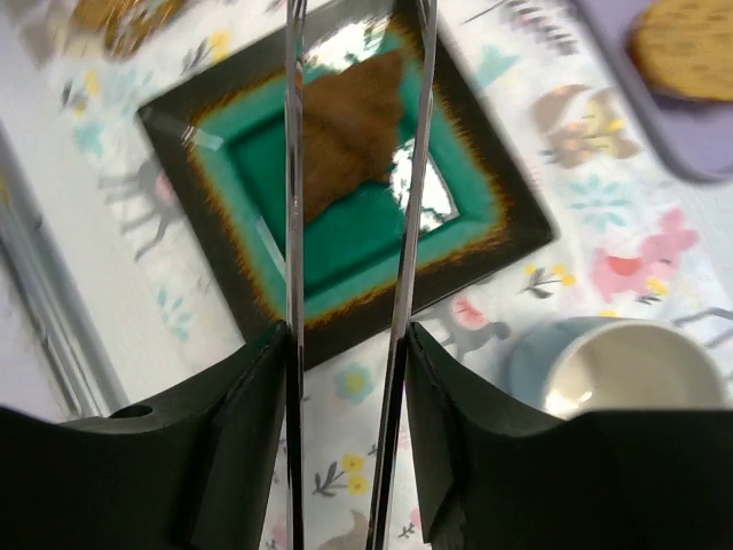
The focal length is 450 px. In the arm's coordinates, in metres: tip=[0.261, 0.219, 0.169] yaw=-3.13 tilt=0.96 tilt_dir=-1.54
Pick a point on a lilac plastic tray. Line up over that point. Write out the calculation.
Lilac plastic tray: pixel (691, 134)
Where the gripper would land: (364, 323)
Offset right in the image ≈ 0.217 m
Offset up in the image ≈ 0.127 m
Image right, in the arm's axes = (cos(yaw), sin(yaw)) = (cos(-3.13), sin(-3.13)) = (-1.000, -0.012)
Image up, in the arm's axes = (-sin(yaw), cos(yaw)) = (0.012, -1.000)
Move = offset right × image right + offset up × image up = 0.217 × (-1.000, -0.012) + 0.127 × (0.012, -1.000) = (-0.215, -0.130) m
Target = tip + move = (0.261, 0.219) + (-0.215, -0.130) = (0.046, 0.089) m
Distance to move = √((-0.215)² + (-0.130)²) = 0.251 m
Lined up before moving (within 0.02 m)? 0.251 ≥ 0.02, so no
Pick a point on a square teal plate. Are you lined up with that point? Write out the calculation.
Square teal plate: pixel (214, 131)
Where the gripper would land: (364, 323)
Offset right in the image ≈ -0.103 m
Offset up in the image ≈ 0.129 m
Image right, in the arm's axes = (cos(yaw), sin(yaw)) = (cos(-3.13), sin(-3.13)) = (-1.000, -0.012)
Image up, in the arm's axes = (-sin(yaw), cos(yaw)) = (0.012, -1.000)
Move = offset right × image right + offset up × image up = -0.103 × (-1.000, -0.012) + 0.129 × (0.012, -1.000) = (0.105, -0.128) m
Target = tip + move = (0.261, 0.219) + (0.105, -0.128) = (0.366, 0.091) m
Distance to move = √(0.105² + (-0.128)²) = 0.166 m
Lined up (within 0.02 m)? 0.166 ≥ 0.02, so no
